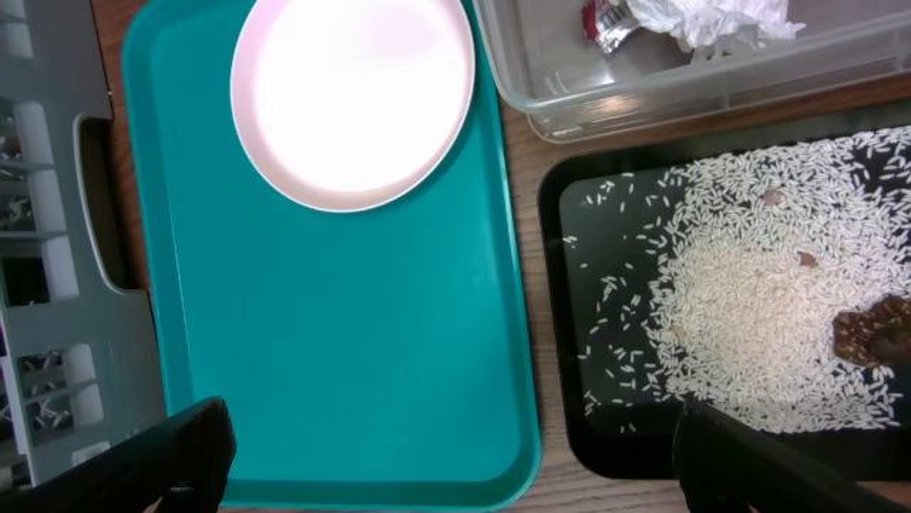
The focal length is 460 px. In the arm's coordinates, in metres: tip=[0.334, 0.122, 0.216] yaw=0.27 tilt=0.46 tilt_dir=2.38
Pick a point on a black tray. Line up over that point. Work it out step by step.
Black tray: pixel (864, 453)
Going straight down, the gripper lands at: (534, 294)
Offset right in the image ~ 0.187 m
Offset up in the image ~ -0.085 m
Image right, in the arm's axes = (cos(yaw), sin(yaw)) = (cos(0.27), sin(0.27)) = (0.964, 0.267)
Image up, in the arm's axes = (-sin(yaw), cos(yaw)) = (-0.267, 0.964)
Move = offset right * image right + offset up * image up = 0.187 * (0.964, 0.267) + (-0.085) * (-0.267, 0.964) = (0.203, -0.032) m
New position = tip + move = (0.334, 0.122) + (0.203, -0.032) = (0.537, 0.090) m
Length of the move = sqrt(0.203**2 + (-0.032)**2) = 0.206 m
Lined up before moving (within 0.02 m)? 0.206 >= 0.02, so no
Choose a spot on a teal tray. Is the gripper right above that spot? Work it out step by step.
Teal tray: pixel (339, 318)
Going straight down, the gripper lands at: (534, 294)
Offset right in the image ~ -0.146 m
Offset up in the image ~ -0.024 m
Image right, in the arm's axes = (cos(yaw), sin(yaw)) = (cos(0.27), sin(0.27)) = (0.964, 0.267)
Image up, in the arm's axes = (-sin(yaw), cos(yaw)) = (-0.267, 0.964)
Move = offset right * image right + offset up * image up = -0.146 * (0.964, 0.267) + (-0.024) * (-0.267, 0.964) = (-0.134, -0.062) m
New position = tip + move = (0.334, 0.122) + (-0.134, -0.062) = (0.200, 0.060) m
Length of the move = sqrt((-0.134)**2 + (-0.062)**2) = 0.148 m
Lined up (within 0.02 m)? 0.148 >= 0.02, so no
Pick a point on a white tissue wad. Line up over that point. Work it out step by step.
White tissue wad: pixel (719, 27)
Going straight down, the gripper lands at: (534, 294)
Offset right in the image ~ 0.091 m
Offset up in the image ~ 0.139 m
Image right, in the arm's axes = (cos(yaw), sin(yaw)) = (cos(0.27), sin(0.27)) = (0.964, 0.267)
Image up, in the arm's axes = (-sin(yaw), cos(yaw)) = (-0.267, 0.964)
Move = offset right * image right + offset up * image up = 0.091 * (0.964, 0.267) + 0.139 * (-0.267, 0.964) = (0.051, 0.158) m
New position = tip + move = (0.334, 0.122) + (0.051, 0.158) = (0.385, 0.280) m
Length of the move = sqrt(0.051**2 + 0.158**2) = 0.166 m
Lined up before moving (within 0.02 m)? 0.166 >= 0.02, so no
